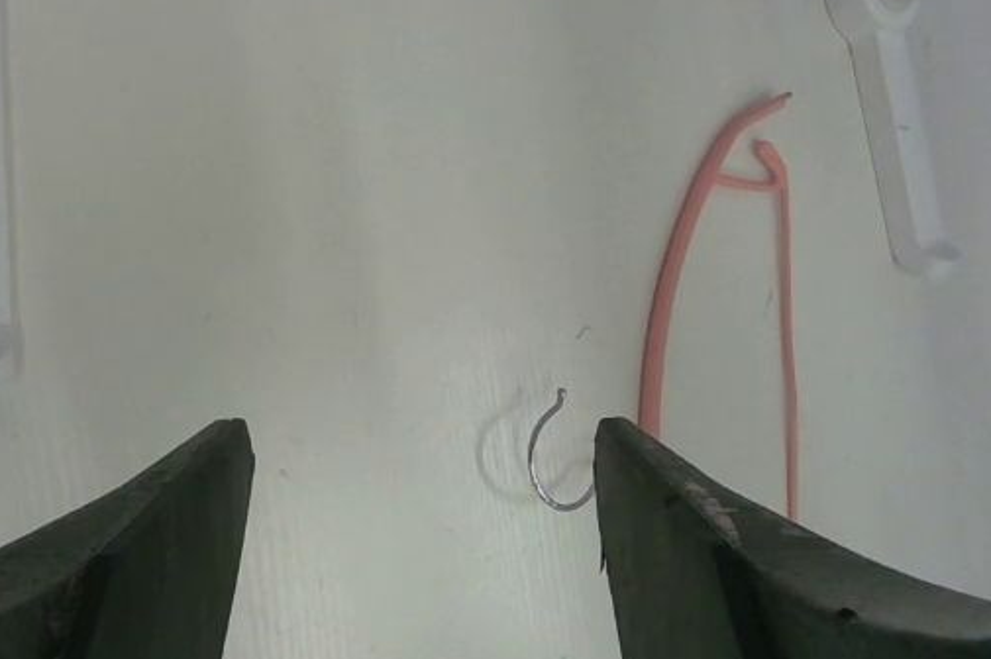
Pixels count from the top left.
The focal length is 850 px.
Q: How deep is the small metal hook at (548, 499) relative to the fingertips, in the gripper's pointing direction, in cm?
A: 11.4 centimetres.
Q: Lateral offset, tool tip to the small metal hook at (548, 499), in cm?
A: Right: 5.8 centimetres.
